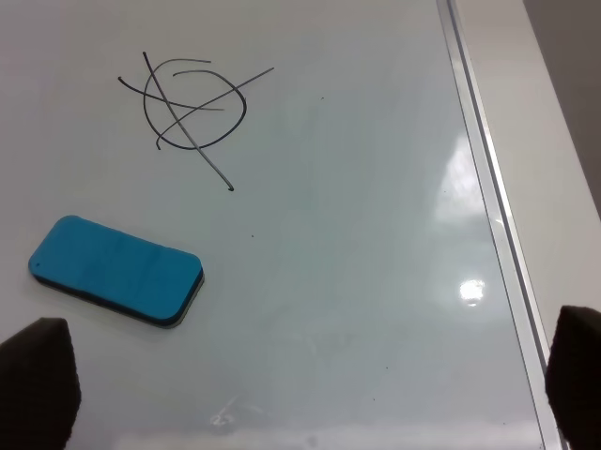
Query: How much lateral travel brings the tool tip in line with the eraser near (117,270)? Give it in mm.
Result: left: 124 mm
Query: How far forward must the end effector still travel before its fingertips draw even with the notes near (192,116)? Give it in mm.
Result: approx. 383 mm
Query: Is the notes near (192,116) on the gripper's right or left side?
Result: left
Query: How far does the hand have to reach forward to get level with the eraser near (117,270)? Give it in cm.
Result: approx. 24.1 cm
